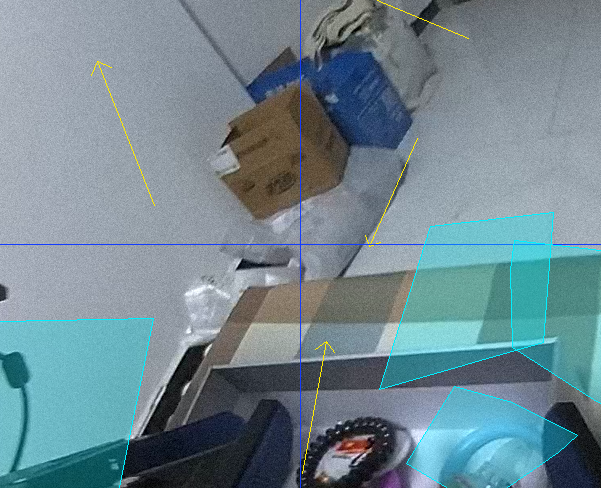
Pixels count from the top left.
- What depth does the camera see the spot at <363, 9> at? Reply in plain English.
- The spot at <363, 9> has a depth from the camera of 1.305 meters.
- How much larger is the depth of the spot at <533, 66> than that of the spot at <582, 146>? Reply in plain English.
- The depth of the spot at <533, 66> exceeds that of the spot at <582, 146> by 0.387 meters.
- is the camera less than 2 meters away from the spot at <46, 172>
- Yep.
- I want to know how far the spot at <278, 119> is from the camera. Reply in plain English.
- The spot at <278, 119> is at a depth of 1.093 meters.
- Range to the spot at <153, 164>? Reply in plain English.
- The spot at <153, 164> sits 1.175 meters from the camera.
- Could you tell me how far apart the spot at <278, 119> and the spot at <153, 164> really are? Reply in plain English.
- Straight-line distance, the spot at <278, 119> to the spot at <153, 164>: 0.333 meters.
